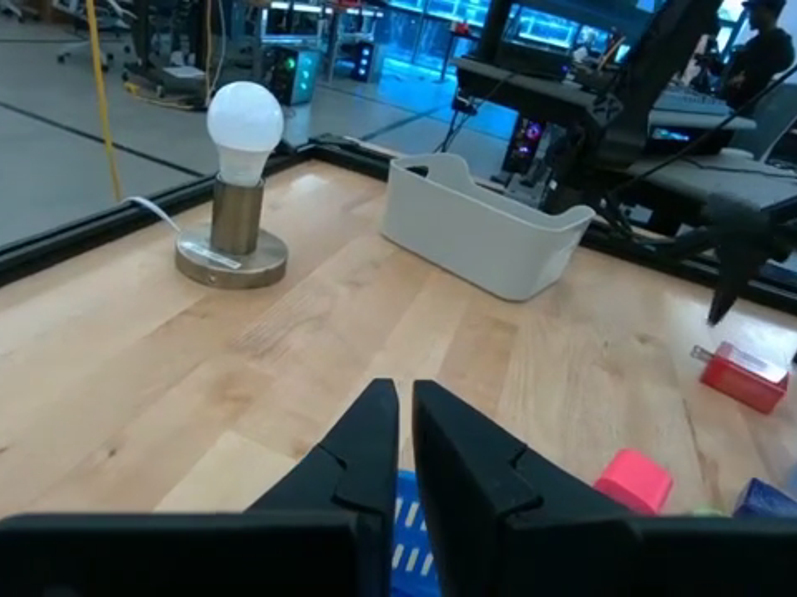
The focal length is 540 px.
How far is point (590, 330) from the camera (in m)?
0.515
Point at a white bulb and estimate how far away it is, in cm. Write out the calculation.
Position in the image: (243, 108)
Edges: (245, 82), (245, 184)
Size in pixels = 184 - 82 = 102 px
Physical size ~ 7.7 cm
Depth = focal length * physical size / size in pixels = 540 * 7.7 / 102 = 40.8 cm
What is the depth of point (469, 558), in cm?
7.1
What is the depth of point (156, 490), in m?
0.267
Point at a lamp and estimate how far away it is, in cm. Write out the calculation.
Position in the image: (233, 256)
Edges: (231, 83), (231, 287)
Size in pixels = 287 - 83 = 204 px
Physical size ~ 15.8 cm
Depth = focal length * physical size / size in pixels = 540 * 15.8 / 204 = 41.8 cm
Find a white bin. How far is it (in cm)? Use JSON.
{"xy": [472, 231], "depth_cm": 52.2}
